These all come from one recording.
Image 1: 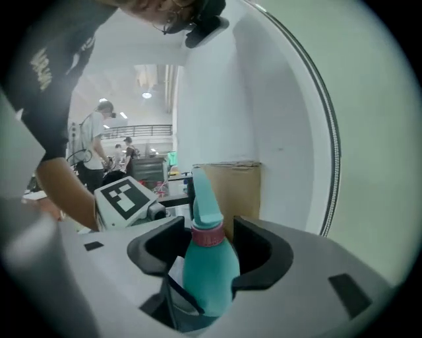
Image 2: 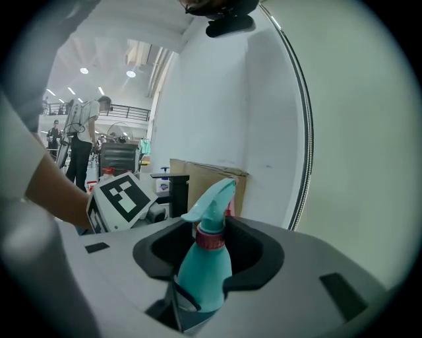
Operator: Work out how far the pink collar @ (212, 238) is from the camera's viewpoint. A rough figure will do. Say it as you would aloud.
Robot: eight centimetres
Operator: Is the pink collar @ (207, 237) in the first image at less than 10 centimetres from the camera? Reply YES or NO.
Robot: YES
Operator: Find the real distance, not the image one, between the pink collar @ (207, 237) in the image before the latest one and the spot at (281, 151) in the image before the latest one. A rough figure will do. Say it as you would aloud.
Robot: fifteen centimetres
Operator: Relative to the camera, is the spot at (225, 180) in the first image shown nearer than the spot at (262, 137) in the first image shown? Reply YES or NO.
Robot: NO
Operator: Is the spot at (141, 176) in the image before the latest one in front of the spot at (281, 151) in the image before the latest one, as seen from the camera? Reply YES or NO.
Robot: NO
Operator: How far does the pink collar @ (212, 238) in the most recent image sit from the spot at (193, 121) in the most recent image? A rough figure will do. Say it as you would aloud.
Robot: fifty-one centimetres
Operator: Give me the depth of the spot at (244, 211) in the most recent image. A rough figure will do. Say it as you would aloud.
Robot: twenty centimetres
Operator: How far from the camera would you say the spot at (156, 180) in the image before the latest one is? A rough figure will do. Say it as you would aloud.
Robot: one hundred forty-one centimetres
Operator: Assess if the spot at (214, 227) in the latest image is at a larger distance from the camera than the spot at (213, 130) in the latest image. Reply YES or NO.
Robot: NO
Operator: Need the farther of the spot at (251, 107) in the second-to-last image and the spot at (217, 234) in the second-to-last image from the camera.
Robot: the spot at (251, 107) in the second-to-last image
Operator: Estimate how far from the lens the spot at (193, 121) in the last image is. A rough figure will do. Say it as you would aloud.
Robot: forty-eight centimetres
